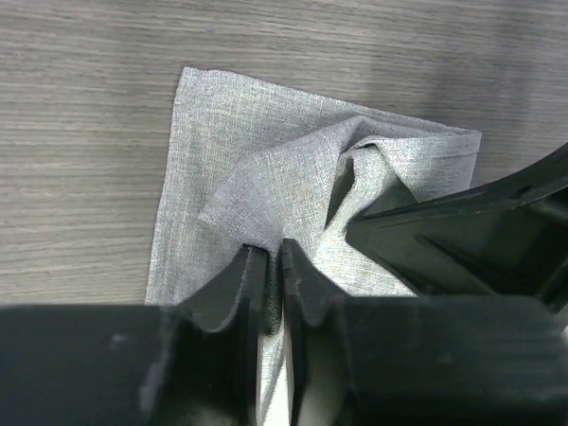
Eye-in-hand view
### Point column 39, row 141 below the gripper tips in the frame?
no

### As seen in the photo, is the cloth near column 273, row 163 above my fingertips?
yes

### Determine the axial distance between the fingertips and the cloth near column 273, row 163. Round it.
3 centimeters

